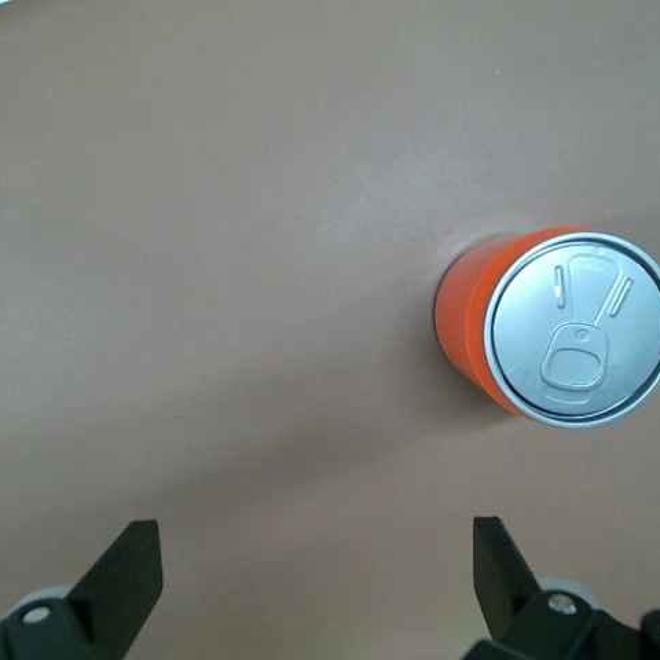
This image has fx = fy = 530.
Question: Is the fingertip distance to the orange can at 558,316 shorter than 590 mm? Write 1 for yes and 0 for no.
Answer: 1

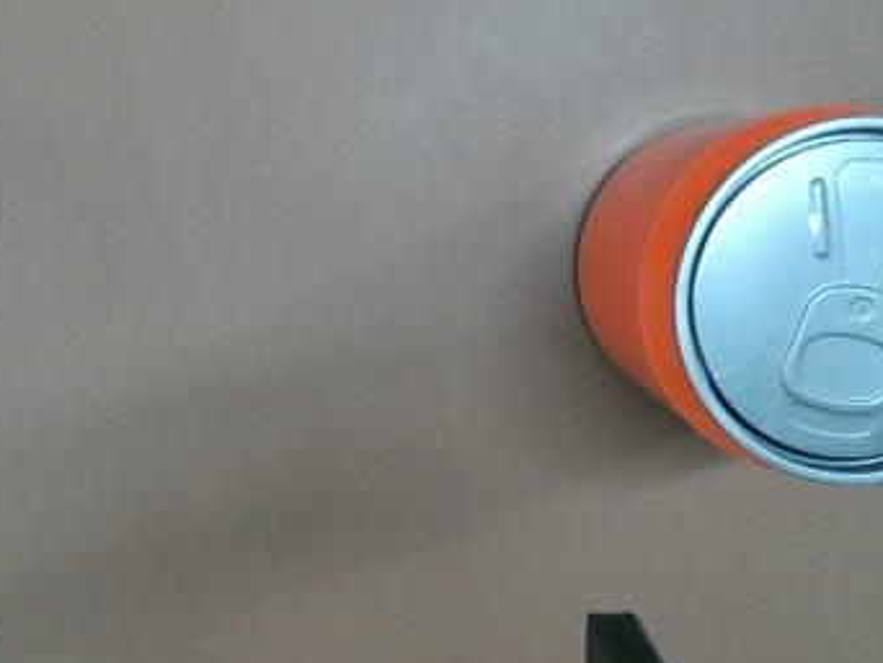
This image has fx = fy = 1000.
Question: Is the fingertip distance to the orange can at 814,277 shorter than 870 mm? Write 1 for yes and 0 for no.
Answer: 1

